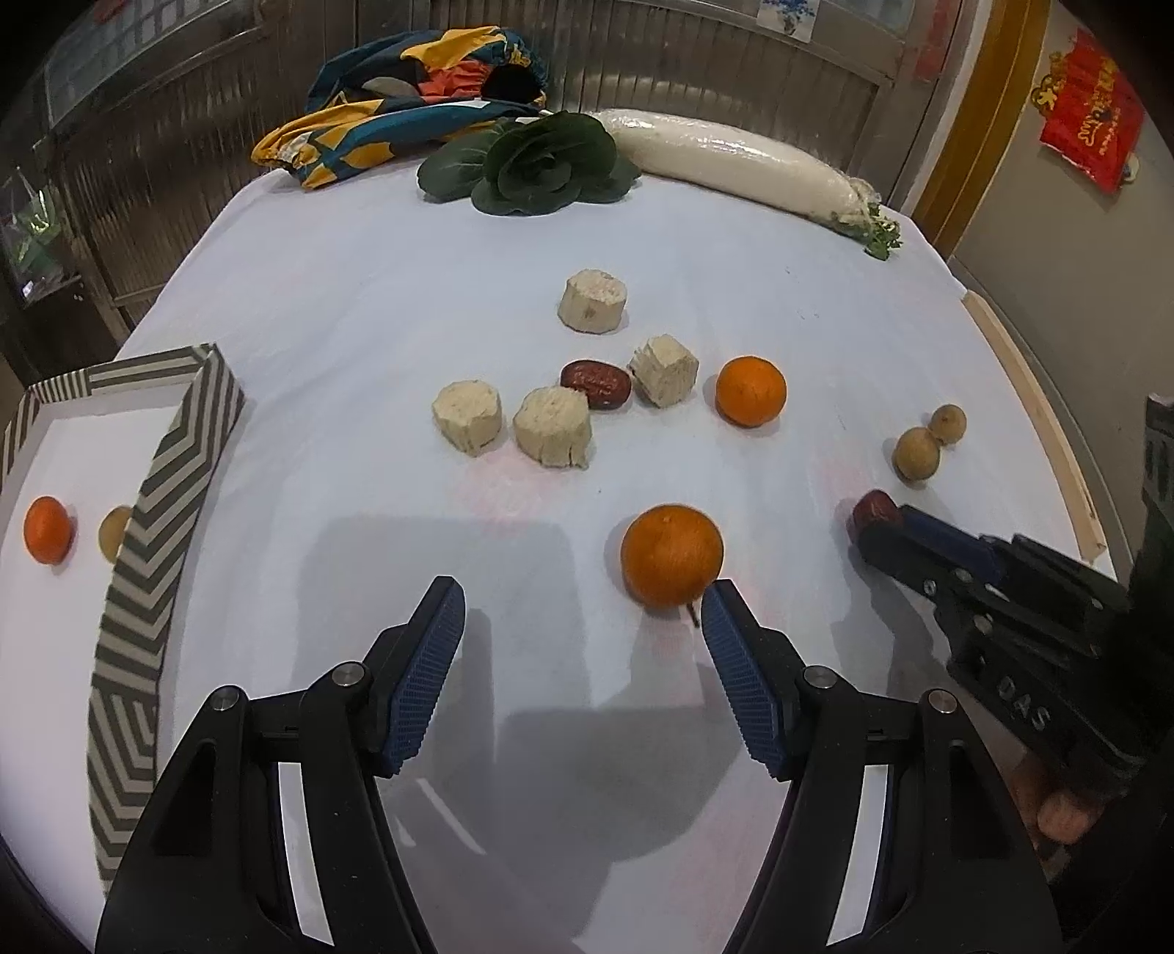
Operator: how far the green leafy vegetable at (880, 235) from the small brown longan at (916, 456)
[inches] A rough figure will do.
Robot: 12 in.
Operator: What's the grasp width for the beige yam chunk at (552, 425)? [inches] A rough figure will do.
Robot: 1 in.
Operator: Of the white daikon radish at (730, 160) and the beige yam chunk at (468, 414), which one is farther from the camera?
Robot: The white daikon radish.
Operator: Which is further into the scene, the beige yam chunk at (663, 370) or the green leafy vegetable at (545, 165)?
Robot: The green leafy vegetable.
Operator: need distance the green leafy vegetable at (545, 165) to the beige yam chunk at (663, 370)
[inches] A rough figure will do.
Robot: 9 in.
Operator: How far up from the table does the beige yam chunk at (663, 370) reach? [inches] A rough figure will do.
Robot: 1 in.
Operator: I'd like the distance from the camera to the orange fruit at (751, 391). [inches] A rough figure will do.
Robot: 7 in.
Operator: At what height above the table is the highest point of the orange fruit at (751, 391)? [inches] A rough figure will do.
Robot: 1 in.
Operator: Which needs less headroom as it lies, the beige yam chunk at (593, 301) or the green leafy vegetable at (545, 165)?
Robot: The beige yam chunk.
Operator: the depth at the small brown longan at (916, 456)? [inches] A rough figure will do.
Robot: 7 in.
